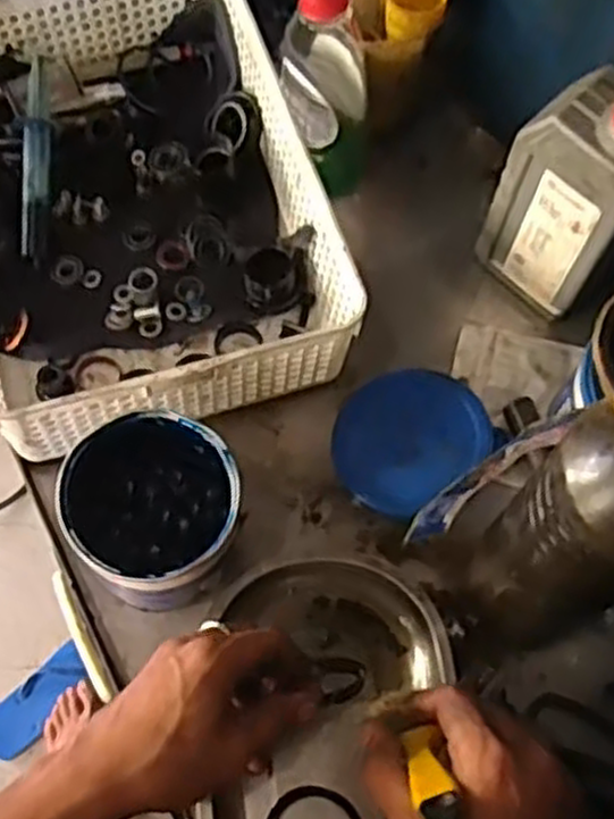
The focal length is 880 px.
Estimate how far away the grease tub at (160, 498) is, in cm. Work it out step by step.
Endpoints: (151, 411), (151, 610)
Physical size ≈ 12.1 cm
Size in pixels = 610 − 411 = 199 px
Distance from the camera = focal length × physical size / size in pixels = 880 × 12.1 / 199 = 53.5 cm
